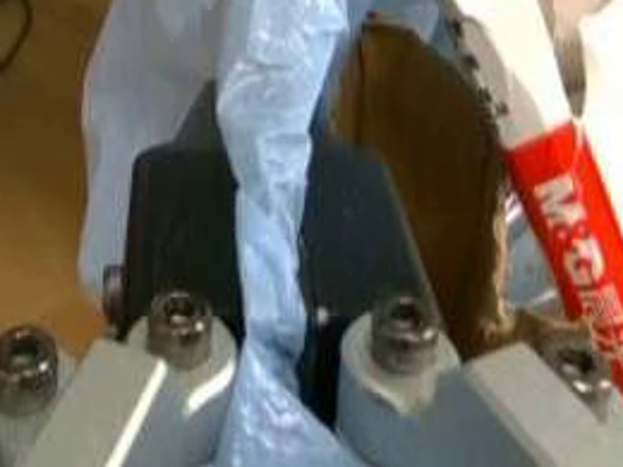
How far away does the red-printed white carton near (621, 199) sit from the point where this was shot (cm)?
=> 13.7 cm
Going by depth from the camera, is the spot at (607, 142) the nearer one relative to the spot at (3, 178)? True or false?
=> true
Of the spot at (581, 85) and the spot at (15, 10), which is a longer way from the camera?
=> the spot at (15, 10)
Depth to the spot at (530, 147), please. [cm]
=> 13.4 cm
